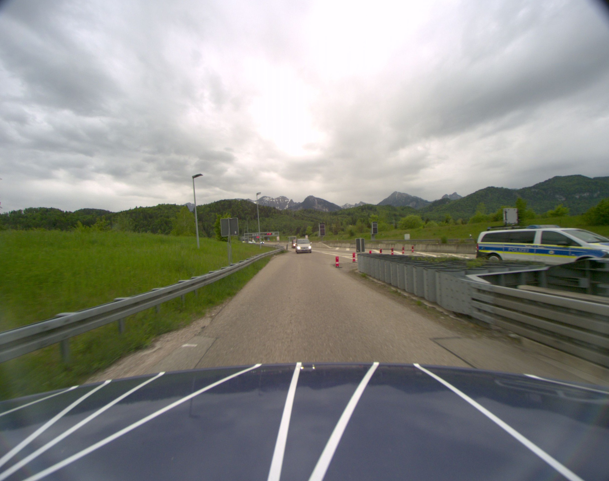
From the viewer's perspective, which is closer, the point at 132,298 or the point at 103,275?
the point at 132,298

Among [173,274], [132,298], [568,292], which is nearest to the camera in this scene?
[568,292]

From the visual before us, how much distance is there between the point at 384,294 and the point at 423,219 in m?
78.5

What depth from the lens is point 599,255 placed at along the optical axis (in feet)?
27.3

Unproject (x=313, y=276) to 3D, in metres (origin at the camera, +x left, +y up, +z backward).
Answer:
(-0.44, -1.84, -11.60)

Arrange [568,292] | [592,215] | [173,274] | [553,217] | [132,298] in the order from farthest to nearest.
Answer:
[553,217] → [592,215] → [173,274] → [132,298] → [568,292]

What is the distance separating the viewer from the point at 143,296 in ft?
19.7

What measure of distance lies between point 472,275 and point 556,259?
749 centimetres

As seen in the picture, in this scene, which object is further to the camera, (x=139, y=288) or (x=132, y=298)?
(x=139, y=288)

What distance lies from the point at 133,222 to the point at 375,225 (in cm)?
5179

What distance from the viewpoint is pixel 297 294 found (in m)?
7.66

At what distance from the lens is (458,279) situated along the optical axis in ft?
16.9

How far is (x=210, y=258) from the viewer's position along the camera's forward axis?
602 inches

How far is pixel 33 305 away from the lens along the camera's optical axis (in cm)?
459

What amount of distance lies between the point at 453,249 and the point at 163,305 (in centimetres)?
2410

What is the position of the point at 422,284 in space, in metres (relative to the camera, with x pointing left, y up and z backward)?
(-2.99, -1.13, -5.85)

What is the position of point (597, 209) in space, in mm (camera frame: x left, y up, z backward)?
(-38161, 3983, -30859)

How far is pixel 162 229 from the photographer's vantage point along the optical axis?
116 feet

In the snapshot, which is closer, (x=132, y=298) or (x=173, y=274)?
(x=132, y=298)

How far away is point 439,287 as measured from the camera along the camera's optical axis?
5023mm

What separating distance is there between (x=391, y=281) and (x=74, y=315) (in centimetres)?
848

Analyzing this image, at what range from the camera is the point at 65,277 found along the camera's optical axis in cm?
568

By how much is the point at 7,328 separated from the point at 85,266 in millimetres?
3983
